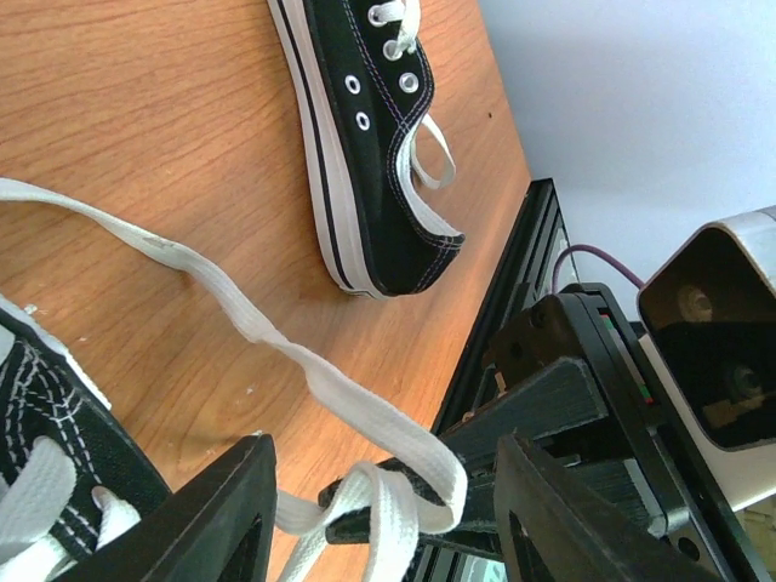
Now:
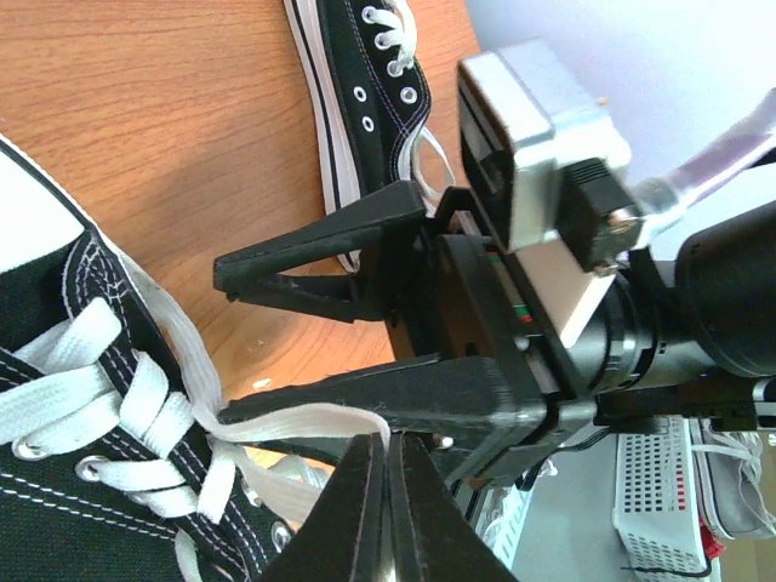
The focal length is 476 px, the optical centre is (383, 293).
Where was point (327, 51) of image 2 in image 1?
[312, 30]
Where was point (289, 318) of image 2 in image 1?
[279, 356]
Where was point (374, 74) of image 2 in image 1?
[367, 56]
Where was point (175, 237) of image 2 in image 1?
[140, 287]
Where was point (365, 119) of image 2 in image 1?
[359, 115]
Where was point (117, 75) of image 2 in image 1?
[47, 88]
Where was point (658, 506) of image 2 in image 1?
hidden
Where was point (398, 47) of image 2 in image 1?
[397, 25]
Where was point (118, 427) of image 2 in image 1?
out of view
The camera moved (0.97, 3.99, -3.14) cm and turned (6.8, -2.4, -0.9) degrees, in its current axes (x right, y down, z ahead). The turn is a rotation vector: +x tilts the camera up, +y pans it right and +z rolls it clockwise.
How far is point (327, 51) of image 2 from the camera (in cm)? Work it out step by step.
Match in image 1: (312, 30)
Lens distortion: small
Corrected for the turn = (312, 30) rotated by (-6.8, 2.4, 0.9) degrees = (339, 100)
Disparity in y = 100 − 51 = 49 px
Pixels from centre = 100 − 293 = -193 px
Depth = (focal length × move down − pixels from centre × move ahead) / disparity = (476 × 3.99 − (-193) × (-3.14)) / 49 = (1899.24 − 606.02) / 49 = 1293.22 / 49 = 26.4 cm
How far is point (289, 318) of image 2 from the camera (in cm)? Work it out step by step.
Match in image 1: (279, 356)
Lens distortion: small
Corrected for the turn = (279, 356) rotated by (-6.8, 2.4, 0.9) degrees = (296, 412)
Disparity in y = 412 − 318 = 94 px
Pixels from centre = 412 − 293 = 119 px
Depth = (focal length × move down − pixels from centre × move ahead) / disparity = (476 × 3.99 − 119 × (-3.14)) / 94 = (1899.24 − (-373.66)) / 94 = 2272.9 / 94 = 24.2 cm
